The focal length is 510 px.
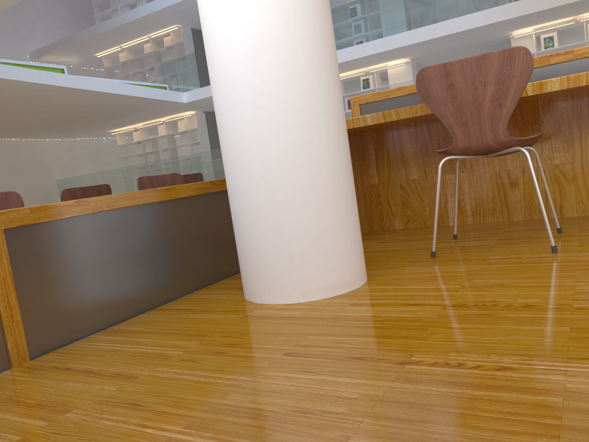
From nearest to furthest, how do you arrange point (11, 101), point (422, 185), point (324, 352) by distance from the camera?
point (324, 352), point (422, 185), point (11, 101)

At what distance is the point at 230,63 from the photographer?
5.01ft

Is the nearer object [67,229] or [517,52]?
[67,229]

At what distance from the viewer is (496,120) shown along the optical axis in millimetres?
1758

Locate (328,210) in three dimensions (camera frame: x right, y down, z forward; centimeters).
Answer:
(10, -3, 156)

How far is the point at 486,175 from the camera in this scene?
2526 millimetres

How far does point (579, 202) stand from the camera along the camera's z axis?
2345 mm

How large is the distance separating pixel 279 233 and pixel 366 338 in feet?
1.61

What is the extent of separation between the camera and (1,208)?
225 centimetres

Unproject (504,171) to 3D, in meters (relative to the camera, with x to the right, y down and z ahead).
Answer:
(1.02, -0.24, 2.48)

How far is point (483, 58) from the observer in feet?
5.63

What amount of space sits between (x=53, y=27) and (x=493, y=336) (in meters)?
15.5

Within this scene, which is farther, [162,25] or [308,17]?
[162,25]

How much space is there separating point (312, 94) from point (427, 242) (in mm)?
1026

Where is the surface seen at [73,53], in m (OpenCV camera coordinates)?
(-5.63, -4.27, 12.98)

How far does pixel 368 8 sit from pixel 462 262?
7.87m

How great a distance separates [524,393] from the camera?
0.81m

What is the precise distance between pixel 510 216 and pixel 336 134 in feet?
4.36

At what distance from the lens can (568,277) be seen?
1406mm

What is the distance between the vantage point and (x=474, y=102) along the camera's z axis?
1765 millimetres

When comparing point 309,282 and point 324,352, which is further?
point 309,282

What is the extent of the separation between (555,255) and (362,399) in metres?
1.11

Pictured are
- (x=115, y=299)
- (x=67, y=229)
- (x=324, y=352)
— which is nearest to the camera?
(x=324, y=352)
